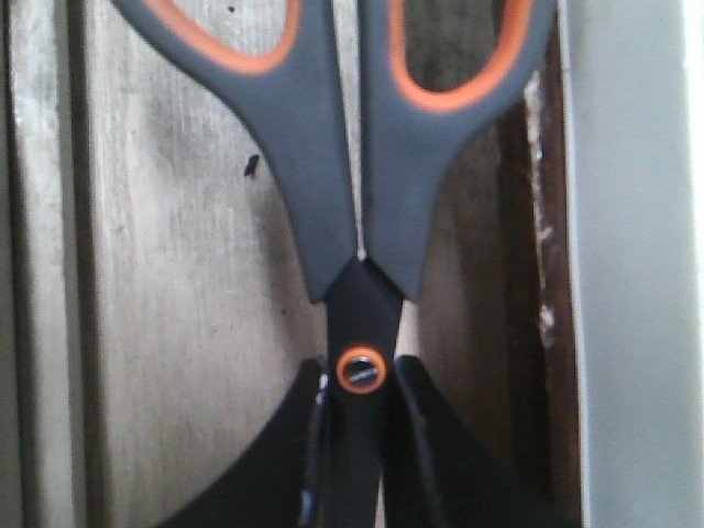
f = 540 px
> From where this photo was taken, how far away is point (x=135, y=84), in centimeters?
roughly 16.1 cm
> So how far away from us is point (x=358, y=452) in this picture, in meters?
roughly 0.103 m
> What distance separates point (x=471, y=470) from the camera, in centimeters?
roughly 7.6 cm
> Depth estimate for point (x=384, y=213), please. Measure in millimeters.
roughly 82 mm
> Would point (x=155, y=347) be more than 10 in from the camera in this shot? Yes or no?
no
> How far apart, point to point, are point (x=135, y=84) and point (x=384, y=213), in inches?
roughly 4.5 in
